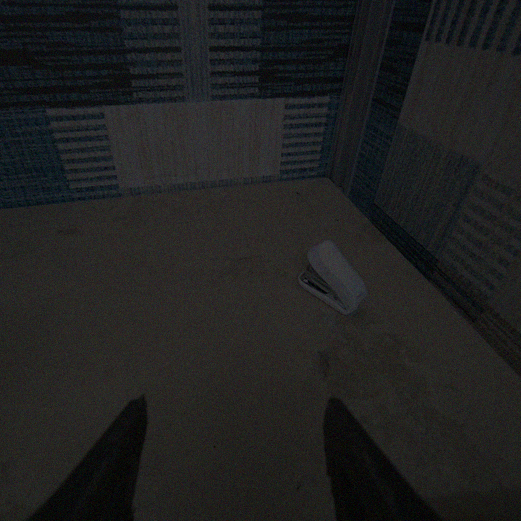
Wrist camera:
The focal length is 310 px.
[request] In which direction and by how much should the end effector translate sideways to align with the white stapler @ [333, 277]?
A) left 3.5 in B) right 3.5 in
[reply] B
